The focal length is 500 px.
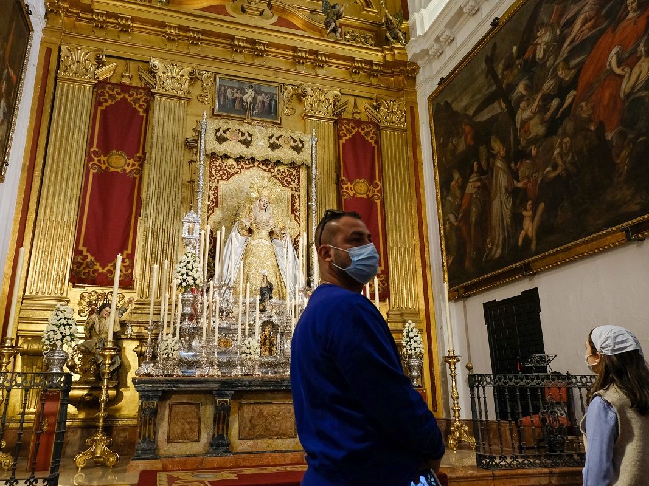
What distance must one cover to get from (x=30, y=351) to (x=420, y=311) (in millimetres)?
6527

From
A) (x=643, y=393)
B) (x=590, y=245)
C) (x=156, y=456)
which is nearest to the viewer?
(x=643, y=393)

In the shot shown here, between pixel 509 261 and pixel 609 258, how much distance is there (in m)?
1.71

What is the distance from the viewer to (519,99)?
7703 millimetres

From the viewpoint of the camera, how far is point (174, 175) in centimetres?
885

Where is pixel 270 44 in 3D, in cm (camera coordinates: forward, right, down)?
(1010, -109, -399)

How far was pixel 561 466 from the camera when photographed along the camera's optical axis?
4722 mm

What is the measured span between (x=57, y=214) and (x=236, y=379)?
465 cm

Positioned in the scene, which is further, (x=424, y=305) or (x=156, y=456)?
(x=424, y=305)

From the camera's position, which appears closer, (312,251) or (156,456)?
(156,456)

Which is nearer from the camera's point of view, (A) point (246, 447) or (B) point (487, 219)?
(A) point (246, 447)

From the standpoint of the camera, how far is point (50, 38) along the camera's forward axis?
348 inches

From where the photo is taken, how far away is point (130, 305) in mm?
7996

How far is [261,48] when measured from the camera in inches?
394

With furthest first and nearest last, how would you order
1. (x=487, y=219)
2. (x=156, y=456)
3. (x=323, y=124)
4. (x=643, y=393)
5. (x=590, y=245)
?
(x=323, y=124) → (x=487, y=219) → (x=590, y=245) → (x=156, y=456) → (x=643, y=393)

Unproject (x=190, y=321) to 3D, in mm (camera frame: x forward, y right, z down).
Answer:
(6488, -1727, 1009)

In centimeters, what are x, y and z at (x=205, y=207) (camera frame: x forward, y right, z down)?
(878, -208, -62)

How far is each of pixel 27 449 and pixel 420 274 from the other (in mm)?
6986

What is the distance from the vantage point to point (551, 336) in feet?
22.3

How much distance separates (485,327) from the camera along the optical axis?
8295 mm

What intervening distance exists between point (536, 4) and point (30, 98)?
322 inches

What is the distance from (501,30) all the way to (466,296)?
4453 millimetres

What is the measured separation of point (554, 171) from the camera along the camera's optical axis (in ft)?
22.4
